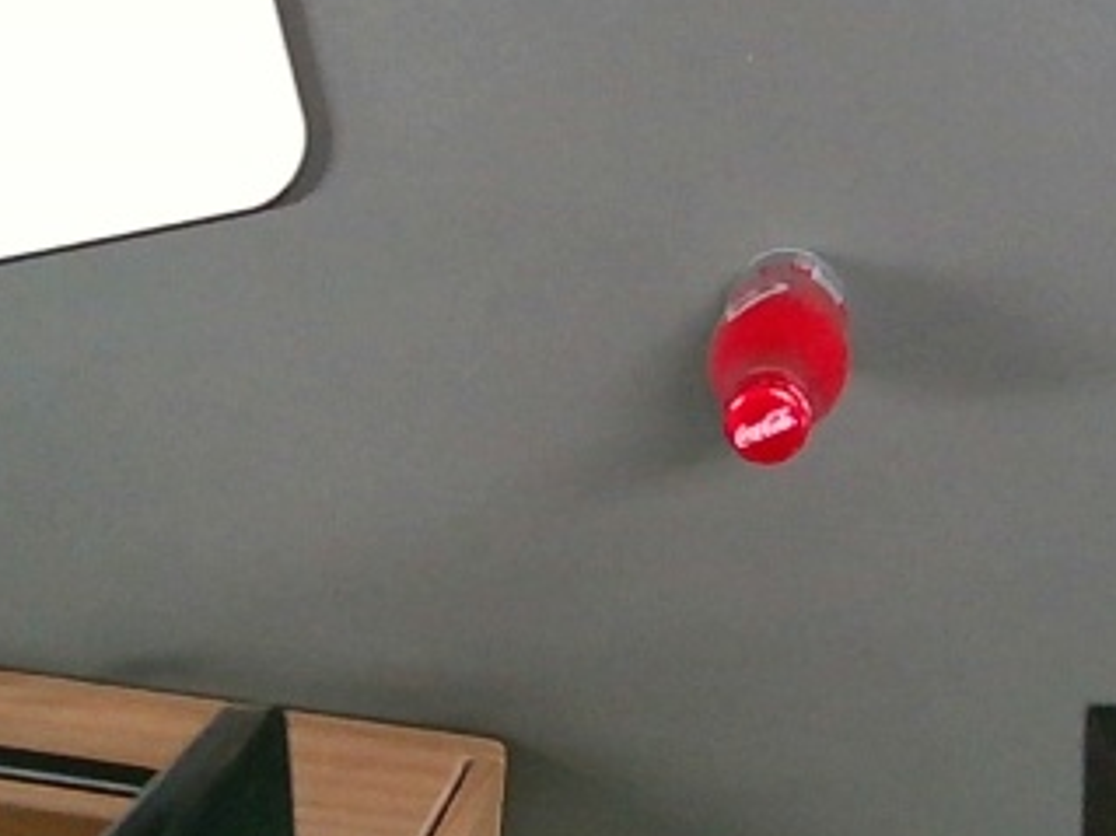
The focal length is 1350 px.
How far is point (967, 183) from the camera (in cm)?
59.6
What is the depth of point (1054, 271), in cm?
60.1
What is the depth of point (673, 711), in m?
0.645
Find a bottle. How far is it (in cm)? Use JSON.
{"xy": [785, 327], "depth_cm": 49.2}
